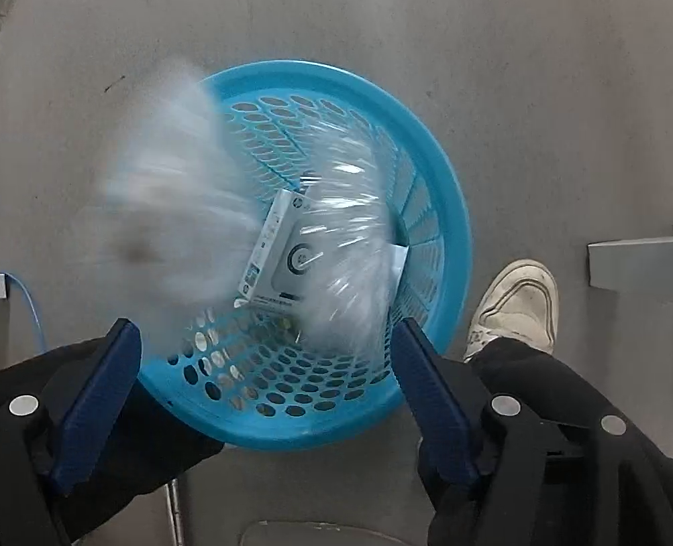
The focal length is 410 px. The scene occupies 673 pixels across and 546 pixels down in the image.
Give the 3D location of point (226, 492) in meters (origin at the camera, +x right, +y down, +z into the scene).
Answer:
(-0.136, 0.305, 0.490)

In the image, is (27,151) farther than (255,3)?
Yes

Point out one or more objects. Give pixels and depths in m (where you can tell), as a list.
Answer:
- crumpled clear plastic wrap [345, 279]
- white printed carton [284, 252]: 0.359 m

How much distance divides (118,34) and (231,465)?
671 millimetres

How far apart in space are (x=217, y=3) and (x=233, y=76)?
1.162ft

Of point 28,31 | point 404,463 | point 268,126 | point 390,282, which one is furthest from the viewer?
point 28,31

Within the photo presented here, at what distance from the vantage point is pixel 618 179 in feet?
1.261

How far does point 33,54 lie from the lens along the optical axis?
1.798 ft

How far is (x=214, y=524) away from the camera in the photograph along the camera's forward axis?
1.627 ft

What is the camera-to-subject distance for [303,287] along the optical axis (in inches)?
14.54

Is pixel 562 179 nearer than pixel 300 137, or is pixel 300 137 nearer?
pixel 300 137

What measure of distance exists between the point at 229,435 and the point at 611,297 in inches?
16.32

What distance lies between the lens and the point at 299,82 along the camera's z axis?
233 millimetres

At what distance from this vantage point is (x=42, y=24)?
1.783 ft

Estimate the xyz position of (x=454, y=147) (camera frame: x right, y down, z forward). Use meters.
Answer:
(0.133, -0.133, 0.424)

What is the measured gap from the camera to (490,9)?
0.403m

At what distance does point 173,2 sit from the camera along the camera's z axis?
48.6 centimetres

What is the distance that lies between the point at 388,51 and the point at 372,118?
0.272 meters
